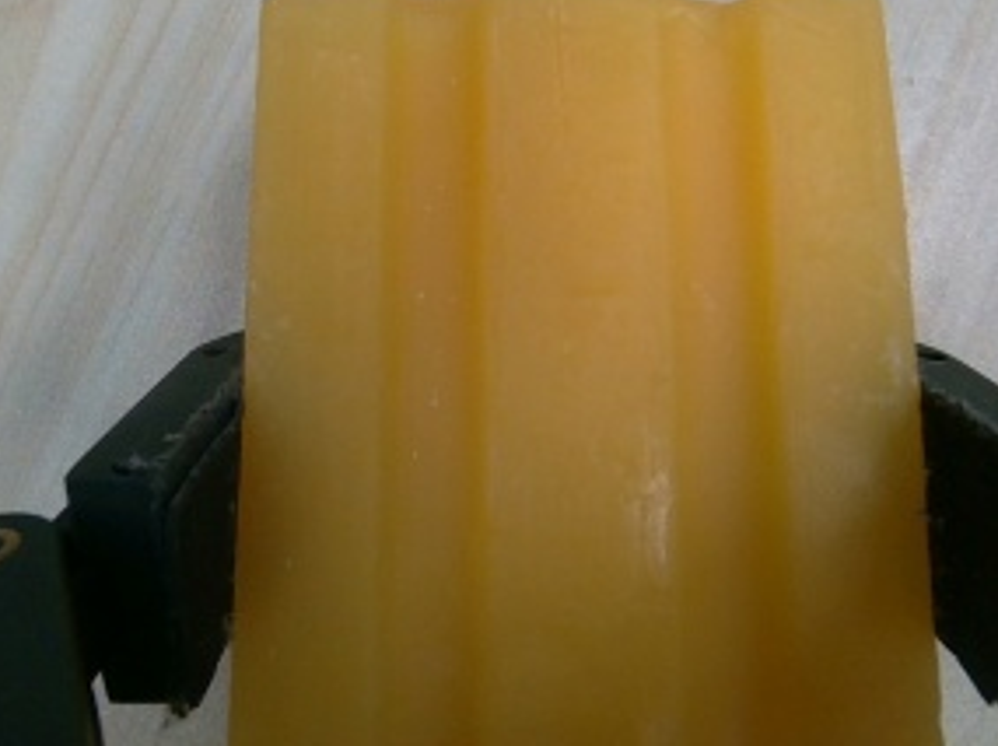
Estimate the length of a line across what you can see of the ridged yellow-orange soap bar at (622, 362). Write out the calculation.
Actual span: about 6.3 cm
Edges: (246, 362), (915, 362)
Apparent span = 915 - 246 = 669 px
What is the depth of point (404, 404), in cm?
7.0
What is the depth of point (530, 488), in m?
0.069
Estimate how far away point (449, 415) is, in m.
0.071
